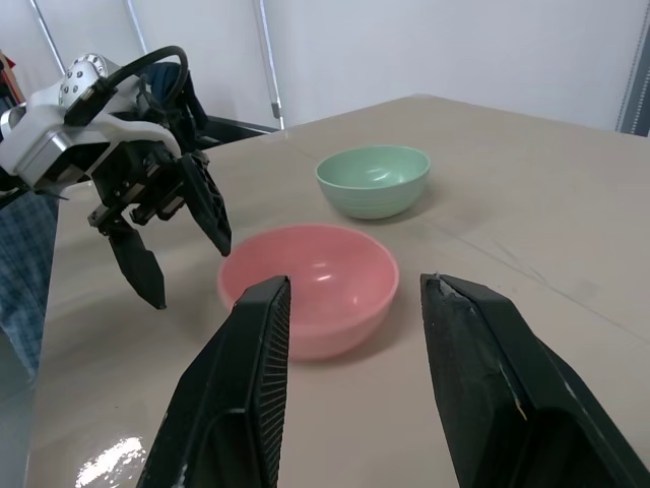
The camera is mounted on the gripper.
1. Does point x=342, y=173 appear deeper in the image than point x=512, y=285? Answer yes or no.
Yes
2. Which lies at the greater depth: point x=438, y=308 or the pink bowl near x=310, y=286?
pink bowl near x=310, y=286
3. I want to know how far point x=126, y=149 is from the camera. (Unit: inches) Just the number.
10.1
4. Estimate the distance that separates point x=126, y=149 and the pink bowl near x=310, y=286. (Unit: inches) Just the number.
6.7
